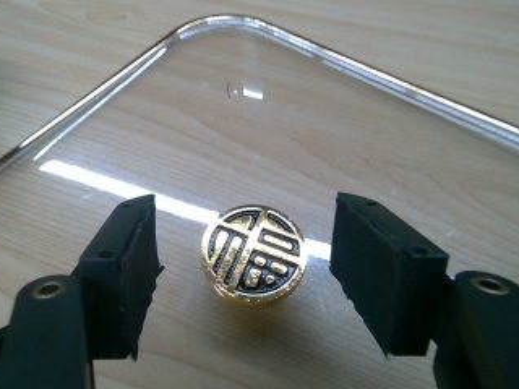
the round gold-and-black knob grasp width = 3.2 cm.
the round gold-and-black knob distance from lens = 10.9 cm.
